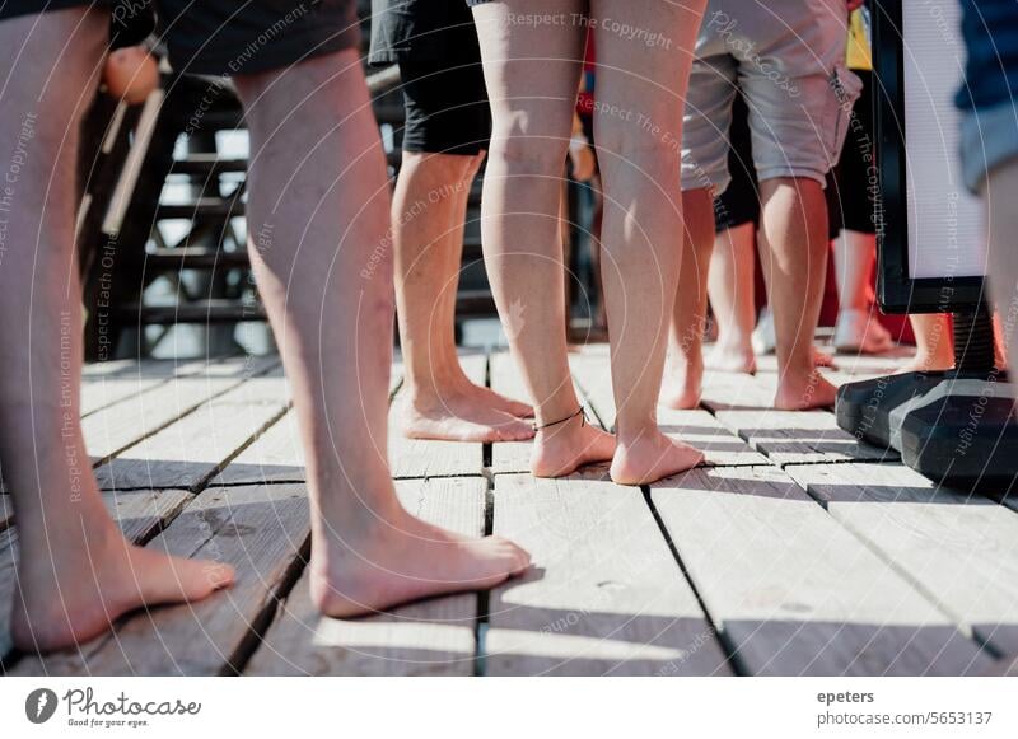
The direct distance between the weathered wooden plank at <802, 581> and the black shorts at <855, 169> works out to 245 cm.
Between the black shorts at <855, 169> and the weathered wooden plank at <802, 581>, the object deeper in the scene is the black shorts.
